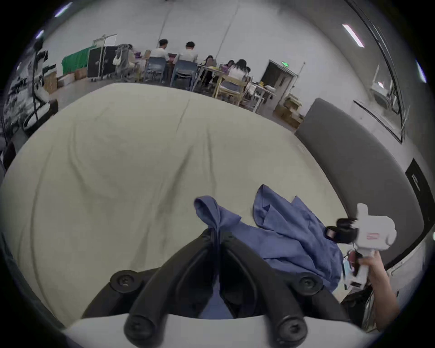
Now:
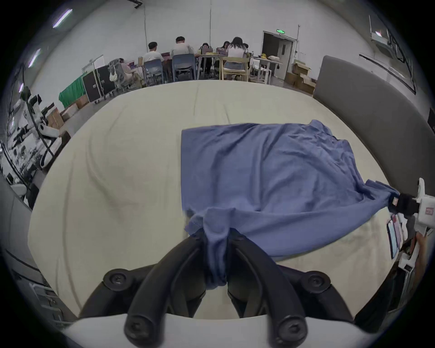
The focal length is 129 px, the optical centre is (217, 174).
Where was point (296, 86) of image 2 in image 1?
[284, 118]
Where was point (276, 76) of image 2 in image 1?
[267, 105]
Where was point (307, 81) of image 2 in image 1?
[295, 116]
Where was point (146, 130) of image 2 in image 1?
[131, 131]
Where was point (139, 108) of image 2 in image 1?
[130, 104]
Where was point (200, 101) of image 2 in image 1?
[188, 116]
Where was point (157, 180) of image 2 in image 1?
[132, 183]
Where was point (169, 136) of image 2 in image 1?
[151, 143]
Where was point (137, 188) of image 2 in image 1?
[113, 185]
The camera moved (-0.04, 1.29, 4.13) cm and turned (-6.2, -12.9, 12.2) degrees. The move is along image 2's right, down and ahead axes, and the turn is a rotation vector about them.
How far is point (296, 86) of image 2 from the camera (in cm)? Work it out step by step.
Same point in image 1: (284, 118)
Lens distortion: too large to triangulate
Estimated depth ~ 375.2 cm
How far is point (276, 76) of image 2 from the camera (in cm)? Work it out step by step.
Same point in image 1: (267, 105)
Lens distortion: too large to triangulate
Estimated depth ~ 481.5 cm
